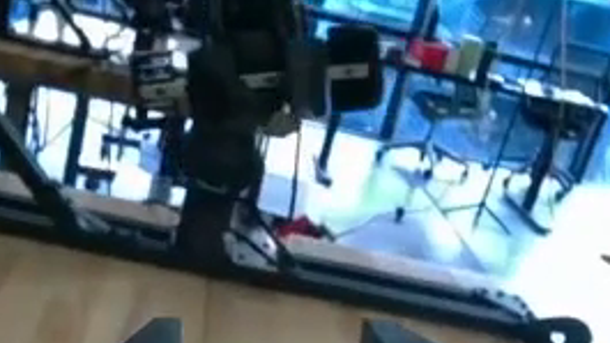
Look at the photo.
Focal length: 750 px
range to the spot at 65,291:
0.7 m.
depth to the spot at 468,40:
4.5 m.
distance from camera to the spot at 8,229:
0.7 m.
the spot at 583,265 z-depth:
4.2 m.
